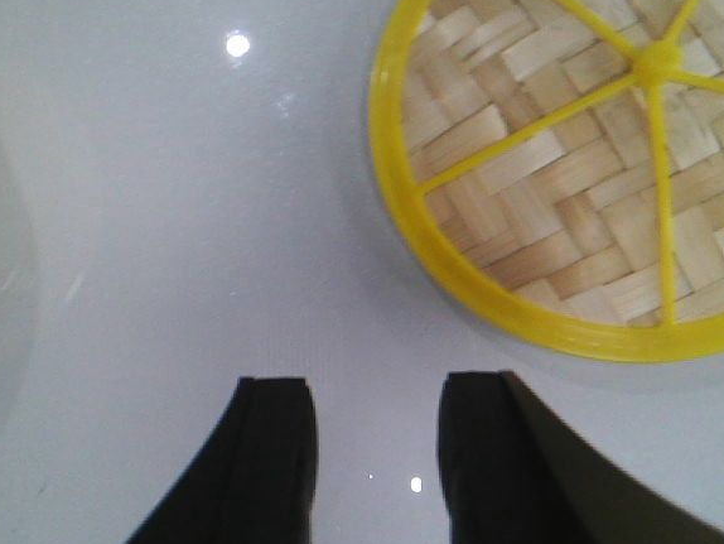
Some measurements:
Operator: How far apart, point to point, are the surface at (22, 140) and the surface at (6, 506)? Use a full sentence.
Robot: The estimated distance from the surface at (6, 506) to the surface at (22, 140) is 0.172 metres.
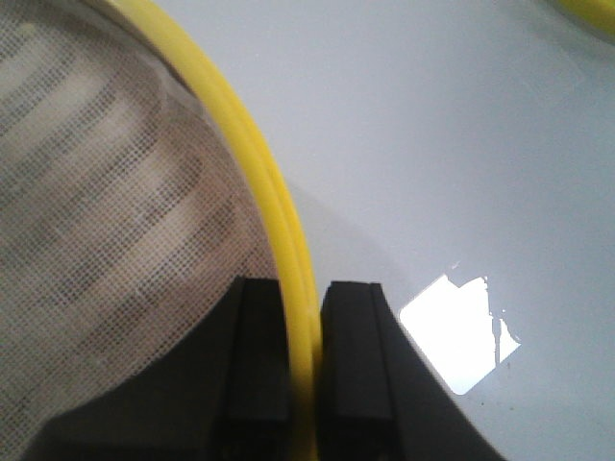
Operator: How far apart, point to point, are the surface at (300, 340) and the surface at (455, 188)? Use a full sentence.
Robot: The estimated distance from the surface at (455, 188) to the surface at (300, 340) is 0.182 metres.
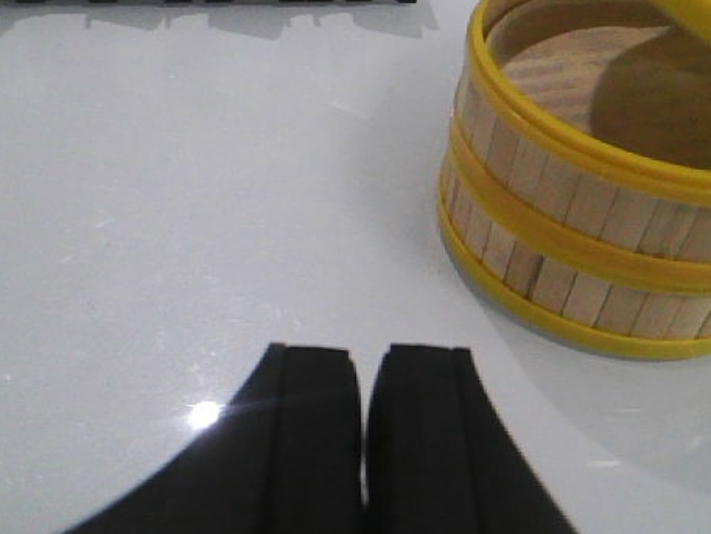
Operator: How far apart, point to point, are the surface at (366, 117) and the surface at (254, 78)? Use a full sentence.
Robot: The estimated distance from the surface at (254, 78) to the surface at (366, 117) is 0.094 metres.
